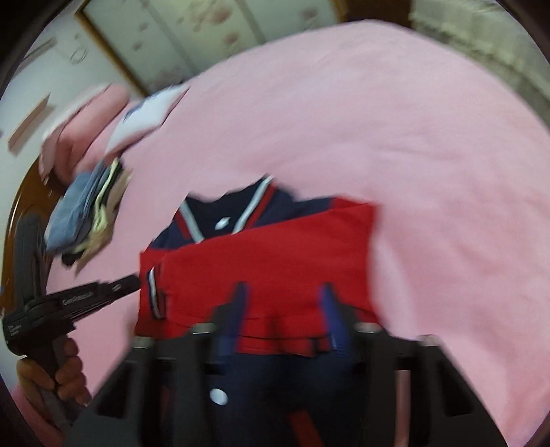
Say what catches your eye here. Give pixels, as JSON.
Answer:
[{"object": "jacket", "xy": [268, 254]}]

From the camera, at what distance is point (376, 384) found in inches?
2.05
